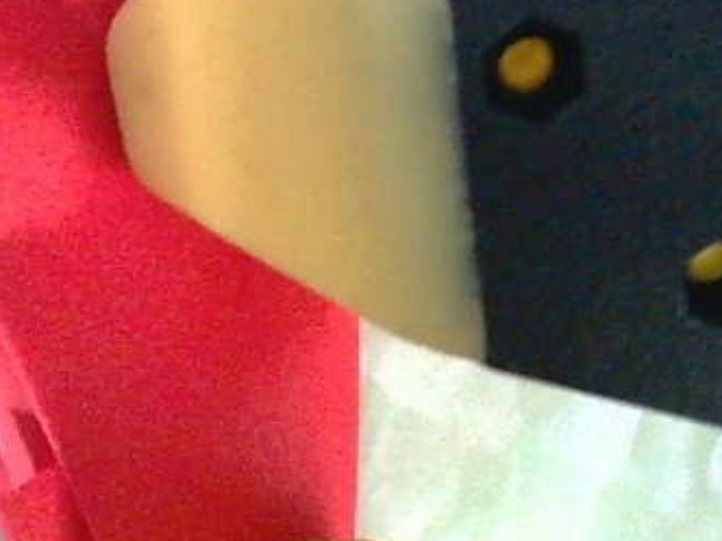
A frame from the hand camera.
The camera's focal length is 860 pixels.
(1) Give the 3D distance separating the spot at (375, 537) and the spot at (512, 539). [millimetres]
Solution: Roughly 26 mm.
(2) Tell me the distance between the camera and the spot at (192, 83). [millimetres]
Solution: 64 mm or so.
(3) At what distance from the camera does the spot at (375, 537) appear, in millimetres?
Solution: About 105 mm from the camera.
(4) Tell me the distance from the viewpoint to the spot at (351, 231). [millimetres]
Solution: It's 56 mm away.
(5) Estimate how far from the lens the spot at (529, 524) is. [millimetres]
Solution: It's roughly 124 mm from the lens.
(6) Need depth of the spot at (249, 507) from the camera. [millimetres]
Solution: Close to 90 mm.
